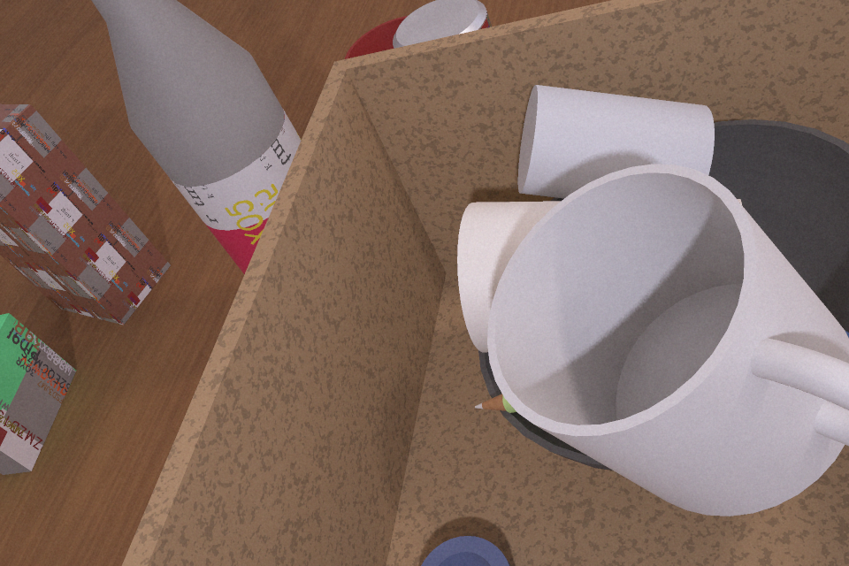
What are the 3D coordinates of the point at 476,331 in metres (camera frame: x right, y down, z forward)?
(0.022, 0.021, 0.325)

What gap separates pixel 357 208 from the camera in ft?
1.315

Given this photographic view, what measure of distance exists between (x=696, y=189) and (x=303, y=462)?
20.1cm

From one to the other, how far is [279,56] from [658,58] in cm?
55.3

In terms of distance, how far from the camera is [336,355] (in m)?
0.365

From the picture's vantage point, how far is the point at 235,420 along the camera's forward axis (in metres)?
0.288

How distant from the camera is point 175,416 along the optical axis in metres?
0.522

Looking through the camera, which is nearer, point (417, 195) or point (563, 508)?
point (563, 508)

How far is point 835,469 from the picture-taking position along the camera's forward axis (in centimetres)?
34.9

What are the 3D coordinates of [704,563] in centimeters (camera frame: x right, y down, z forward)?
(12.6, 12.6, 34.2)

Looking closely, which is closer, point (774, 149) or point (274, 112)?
point (774, 149)

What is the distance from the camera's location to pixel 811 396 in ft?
0.681

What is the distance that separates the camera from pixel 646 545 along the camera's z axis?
0.356 metres

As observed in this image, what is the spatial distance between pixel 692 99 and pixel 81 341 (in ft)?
1.619

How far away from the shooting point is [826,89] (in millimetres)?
363

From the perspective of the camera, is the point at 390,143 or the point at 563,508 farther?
the point at 390,143

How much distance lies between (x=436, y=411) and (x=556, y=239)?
0.721 ft
